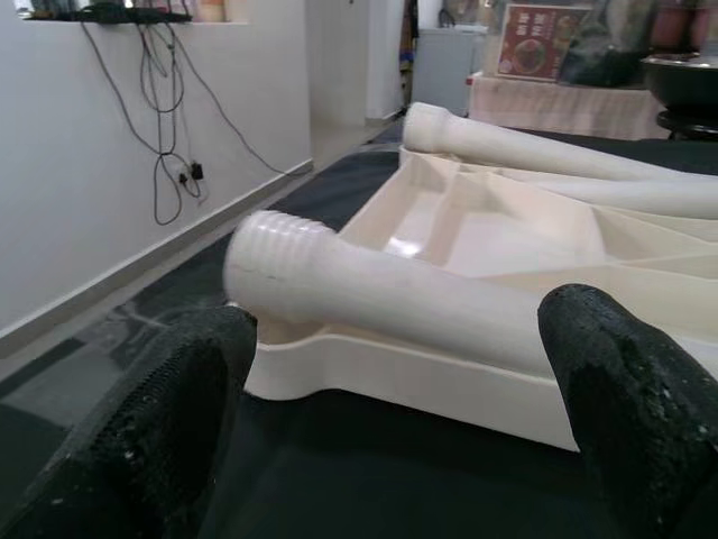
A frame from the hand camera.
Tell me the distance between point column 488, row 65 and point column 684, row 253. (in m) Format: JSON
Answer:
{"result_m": 1.135}
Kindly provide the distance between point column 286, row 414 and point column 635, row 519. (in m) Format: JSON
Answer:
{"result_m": 0.135}
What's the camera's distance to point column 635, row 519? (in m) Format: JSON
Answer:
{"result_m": 0.065}
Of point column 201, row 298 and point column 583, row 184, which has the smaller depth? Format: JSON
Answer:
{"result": "point column 201, row 298"}
